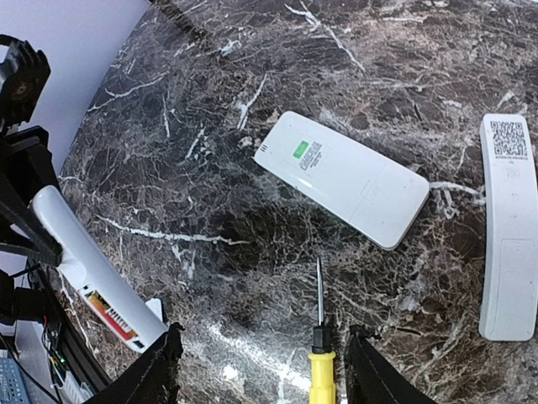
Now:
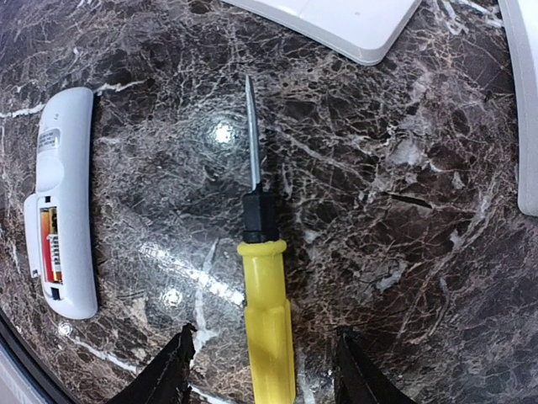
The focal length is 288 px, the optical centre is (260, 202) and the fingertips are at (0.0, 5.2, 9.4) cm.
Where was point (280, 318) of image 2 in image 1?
[329, 394]
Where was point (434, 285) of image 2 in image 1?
[420, 378]
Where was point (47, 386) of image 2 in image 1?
out of view
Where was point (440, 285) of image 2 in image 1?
[424, 378]
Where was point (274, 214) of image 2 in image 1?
[330, 337]
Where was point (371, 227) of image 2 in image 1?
[384, 345]
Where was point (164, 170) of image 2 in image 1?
[264, 304]
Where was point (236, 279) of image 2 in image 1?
[305, 370]
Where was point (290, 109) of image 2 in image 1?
[342, 276]
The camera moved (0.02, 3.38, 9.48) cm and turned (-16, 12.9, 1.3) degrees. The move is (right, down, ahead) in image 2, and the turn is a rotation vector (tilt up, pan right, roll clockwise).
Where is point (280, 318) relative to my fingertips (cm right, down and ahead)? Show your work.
In image 1: (329, 394)
Lens distortion: too large to triangulate
Depth by eye: about 10.3 cm
Right of the camera: about 0.8 cm
Down from the camera: about 4.4 cm
Offset = (right, down, depth) - fingertips = (0.8, 4.4, 10.3) - (0.0, 5.2, 9.4) = (0.8, -0.8, 0.9) cm
Between the fingers? maybe
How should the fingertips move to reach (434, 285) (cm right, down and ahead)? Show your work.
In image 1: (420, 378)
Lens distortion: too large to triangulate
Depth by eye: about 9.9 cm
Right of the camera: about 7.0 cm
Down from the camera: about 3.4 cm
Offset = (right, down, depth) - fingertips = (7.0, 3.4, 9.9) - (0.0, 5.2, 9.4) = (7.0, -1.8, 0.5) cm
Between the fingers? no
